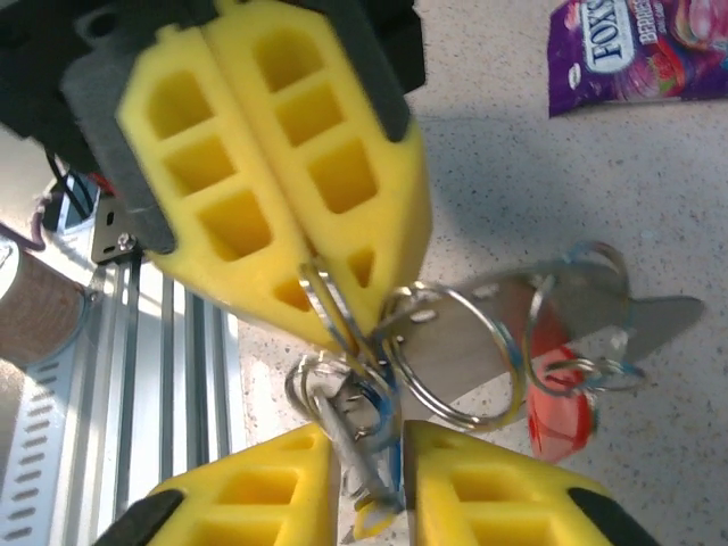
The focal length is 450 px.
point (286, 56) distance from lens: 80 mm
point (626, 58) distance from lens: 331 mm
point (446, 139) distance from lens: 364 mm
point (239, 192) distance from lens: 75 mm
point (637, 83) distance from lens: 326 mm
